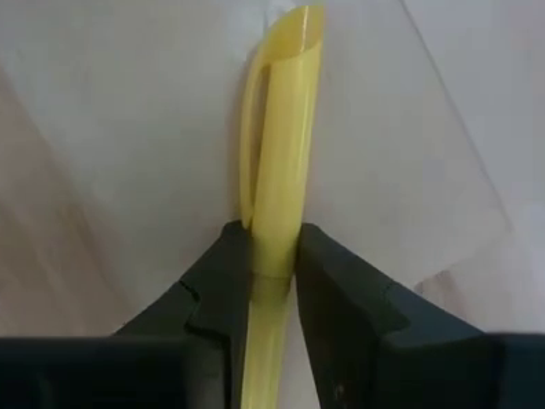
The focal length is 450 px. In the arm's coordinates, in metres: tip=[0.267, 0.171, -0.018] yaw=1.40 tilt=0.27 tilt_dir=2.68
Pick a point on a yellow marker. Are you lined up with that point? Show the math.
Yellow marker: pixel (275, 179)
Spot straight below the gripper: (270, 244)
Gap right in the image ≈ -0.002 m
Gap up in the image ≈ 0.017 m
Image right, in the arm's axes = (cos(yaw), sin(yaw)) = (cos(1.40), sin(1.40)) = (0.170, 0.985)
Image up, in the arm's axes = (-sin(yaw), cos(yaw)) = (-0.985, 0.170)
Move = gap right * image right + gap up * image up = -0.002 * (0.170, 0.985) + 0.017 * (-0.985, 0.170) = (-0.017, 0.001) m
Target = tip + move = (0.267, 0.171) + (-0.017, 0.001) = (0.250, 0.172) m
Length of the move = sqrt((-0.017)^2 + 0.001^2) = 0.017 m
Lined up (within 0.02 m)? 0.017 < 0.02, so yes
